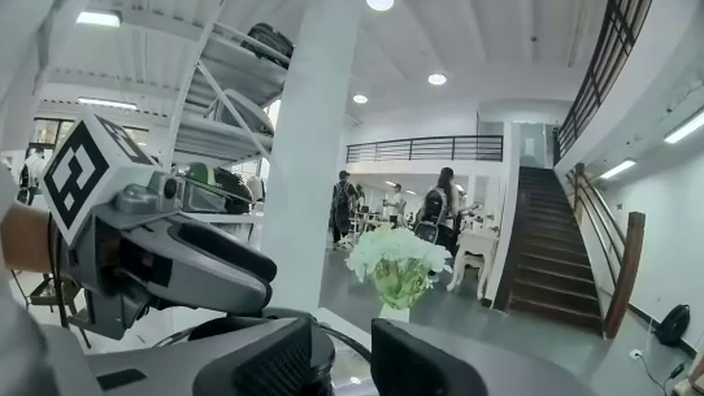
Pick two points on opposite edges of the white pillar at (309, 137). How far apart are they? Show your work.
Physical span: about 29.7 cm
Edges: (277, 133), (339, 142)
Span in the image = sqrt((339 - 277)^2 + (142 - 133)^2) = 63 px
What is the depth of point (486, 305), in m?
1.824
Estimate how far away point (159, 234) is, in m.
0.103
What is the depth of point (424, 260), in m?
0.280
